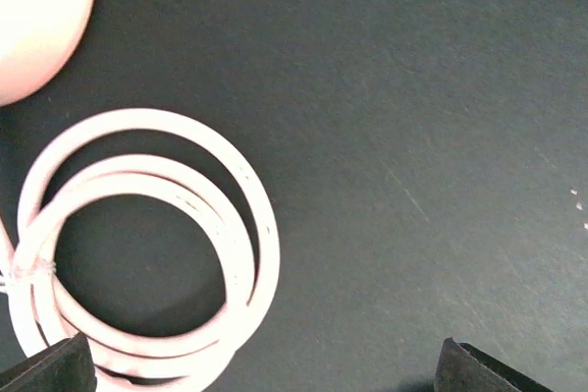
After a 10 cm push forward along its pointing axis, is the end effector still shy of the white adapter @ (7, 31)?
no
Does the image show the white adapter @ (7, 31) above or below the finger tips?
above
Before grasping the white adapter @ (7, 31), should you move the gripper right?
no
